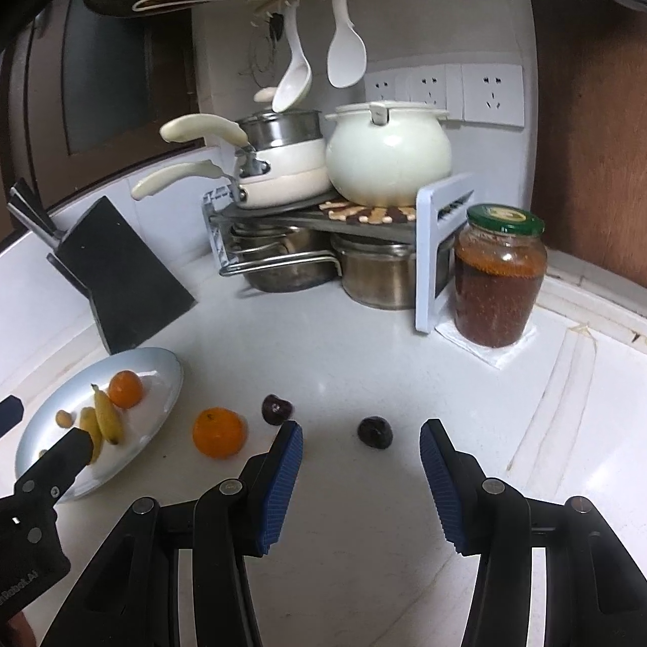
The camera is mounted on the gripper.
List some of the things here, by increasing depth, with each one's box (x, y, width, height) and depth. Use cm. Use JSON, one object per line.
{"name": "orange fruit", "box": [192, 407, 54, 51], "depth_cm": 23.3}
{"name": "yellow banana", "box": [91, 384, 32, 61], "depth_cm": 24.1}
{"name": "glass jar", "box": [454, 204, 93, 143], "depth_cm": 26.5}
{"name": "pot rack", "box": [202, 173, 276, 161], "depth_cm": 26.8}
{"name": "orange fruit", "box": [107, 370, 36, 39], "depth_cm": 27.7}
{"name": "black knife block", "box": [47, 197, 148, 157], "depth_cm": 36.0}
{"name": "stainless steel pot", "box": [331, 234, 123, 76], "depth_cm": 37.5}
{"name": "stainless steel pot", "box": [220, 224, 121, 69], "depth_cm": 40.8}

